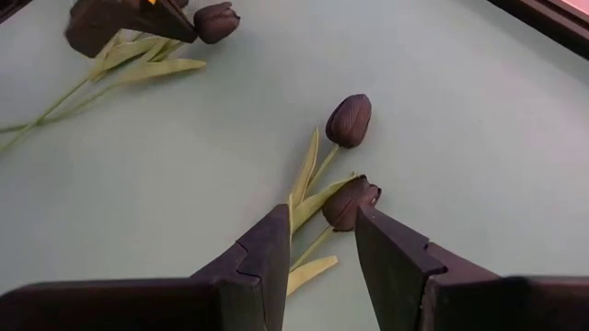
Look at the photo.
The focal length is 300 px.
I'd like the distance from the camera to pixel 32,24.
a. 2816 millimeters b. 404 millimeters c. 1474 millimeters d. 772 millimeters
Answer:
b
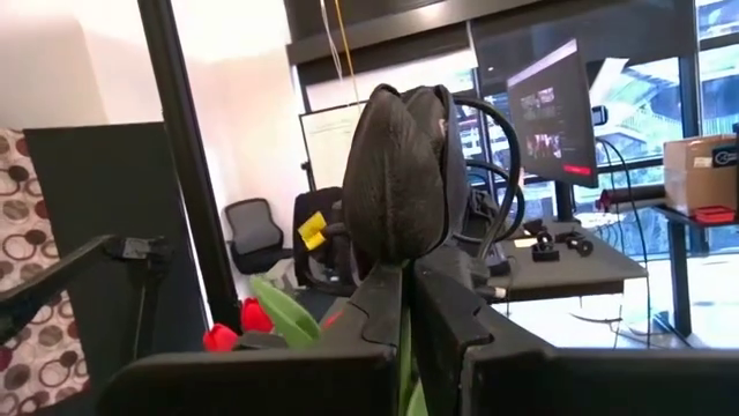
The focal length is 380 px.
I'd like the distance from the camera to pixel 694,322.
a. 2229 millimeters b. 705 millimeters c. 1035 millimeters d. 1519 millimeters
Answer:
a
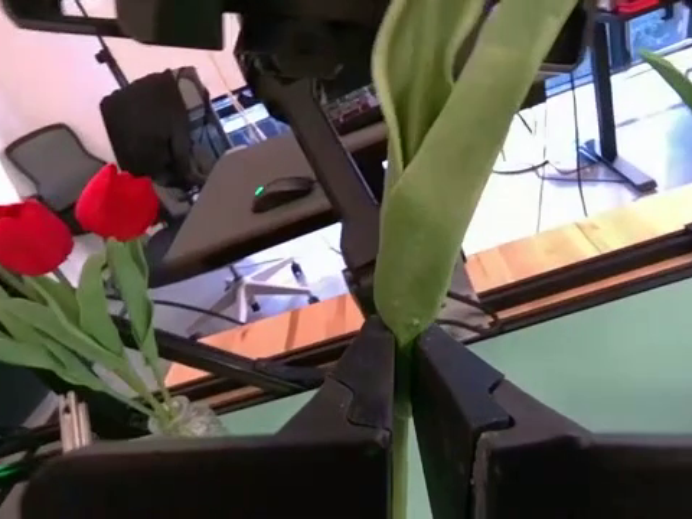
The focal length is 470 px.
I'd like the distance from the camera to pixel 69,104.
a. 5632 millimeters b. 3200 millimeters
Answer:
b
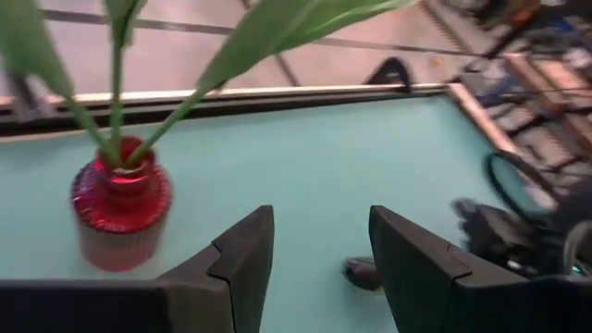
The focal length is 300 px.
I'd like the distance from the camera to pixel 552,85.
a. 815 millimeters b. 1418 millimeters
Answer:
b
